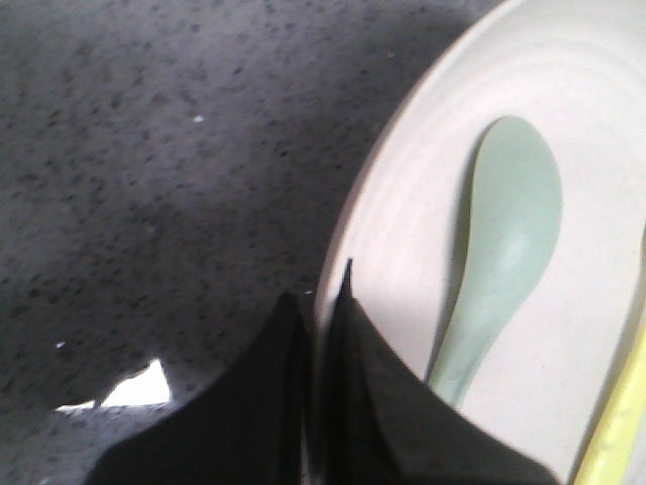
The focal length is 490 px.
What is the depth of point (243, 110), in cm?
18.8
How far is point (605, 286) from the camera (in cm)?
20.8
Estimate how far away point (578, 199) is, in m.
0.19
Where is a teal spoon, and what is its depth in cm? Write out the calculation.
Pixel: (517, 197)
Edges: (482, 357), (531, 126)
Size in pixels = √((531 − 482)² + (357 − 126)²) = 236 px
True size ≈ 8.3 cm
Distance from the camera = focal length × true size ÷ size in pixels = 490 × 8.3 ÷ 236 = 17.2 cm
